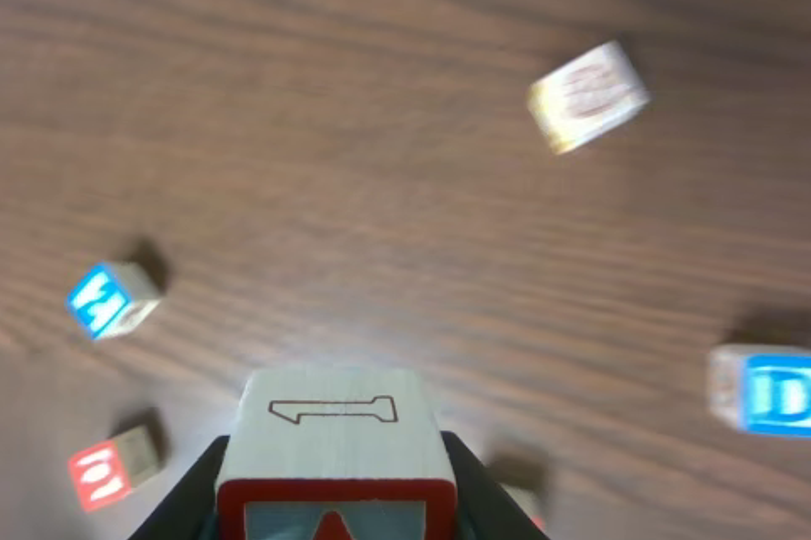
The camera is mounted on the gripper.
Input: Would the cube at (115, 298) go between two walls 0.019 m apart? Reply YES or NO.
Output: NO
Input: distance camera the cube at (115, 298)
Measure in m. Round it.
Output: approx. 0.29 m
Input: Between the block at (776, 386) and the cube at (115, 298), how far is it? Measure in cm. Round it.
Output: approx. 29 cm
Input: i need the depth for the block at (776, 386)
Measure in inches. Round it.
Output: approx. 8 in
